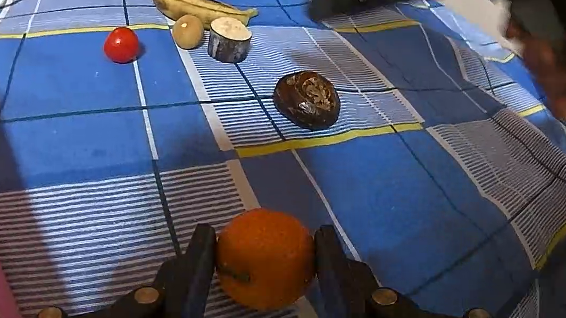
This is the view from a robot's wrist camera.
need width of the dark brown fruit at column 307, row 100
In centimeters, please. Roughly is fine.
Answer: Around 5 cm across.
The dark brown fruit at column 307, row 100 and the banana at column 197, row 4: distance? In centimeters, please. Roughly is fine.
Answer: It's about 12 cm.
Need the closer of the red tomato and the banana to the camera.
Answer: That's the red tomato.
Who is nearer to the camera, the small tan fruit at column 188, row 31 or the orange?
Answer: The orange is in front.
